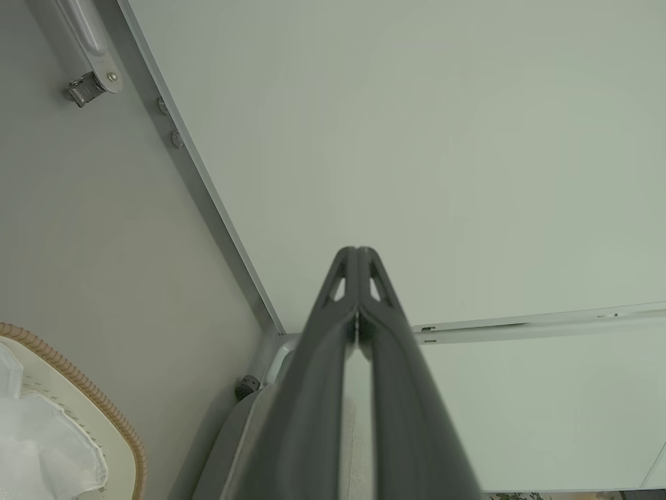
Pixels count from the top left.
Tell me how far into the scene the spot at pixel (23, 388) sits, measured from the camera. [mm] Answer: Estimated at 349 mm.
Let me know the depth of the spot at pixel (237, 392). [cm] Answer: 85.8 cm from the camera.
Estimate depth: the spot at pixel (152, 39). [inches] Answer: 22.9 in from the camera.
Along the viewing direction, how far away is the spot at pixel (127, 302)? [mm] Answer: I'd estimate 593 mm.
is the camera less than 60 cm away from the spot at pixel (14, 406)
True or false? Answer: True.
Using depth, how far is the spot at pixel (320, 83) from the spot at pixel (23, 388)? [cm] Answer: The distance is about 57.7 cm.
